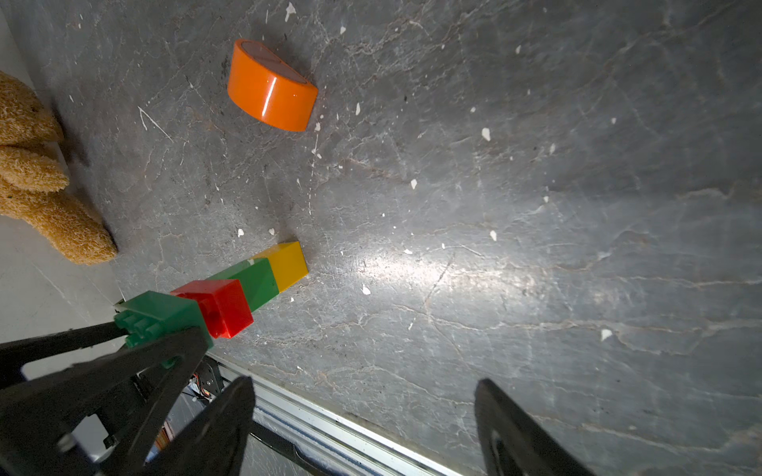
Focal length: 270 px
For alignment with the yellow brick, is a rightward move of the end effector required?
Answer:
no
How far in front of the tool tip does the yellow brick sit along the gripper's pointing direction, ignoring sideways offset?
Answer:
~14.4 centimeters
